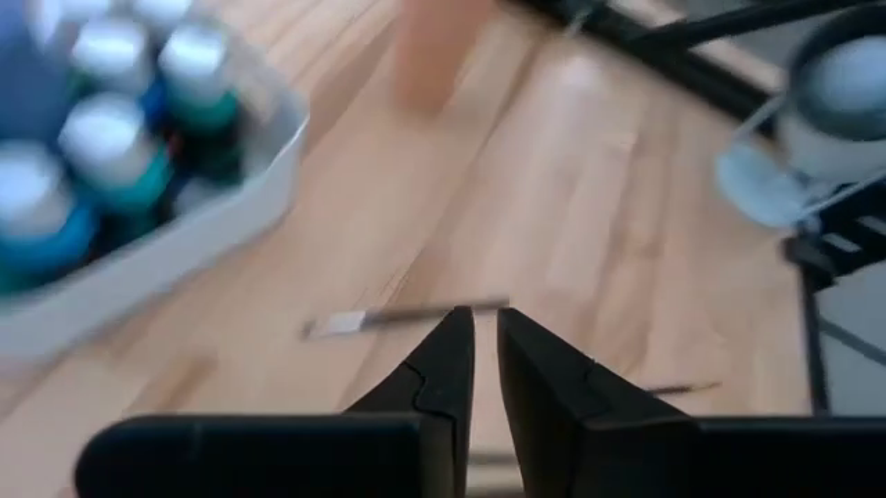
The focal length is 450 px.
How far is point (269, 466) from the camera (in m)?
0.035
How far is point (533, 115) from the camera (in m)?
0.440
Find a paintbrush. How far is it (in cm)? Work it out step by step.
Position in the image: (346, 323)
Opposite edges: (303, 329), (508, 299)
Span in the image = sqrt((508 - 303)^2 + (329 - 299)^2) = 207 px
Physical span: about 14.3 cm
Depth = focal length * physical span / span in the image = 450 * 14.3 / 207 = 31.1 cm
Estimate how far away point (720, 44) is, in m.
0.617
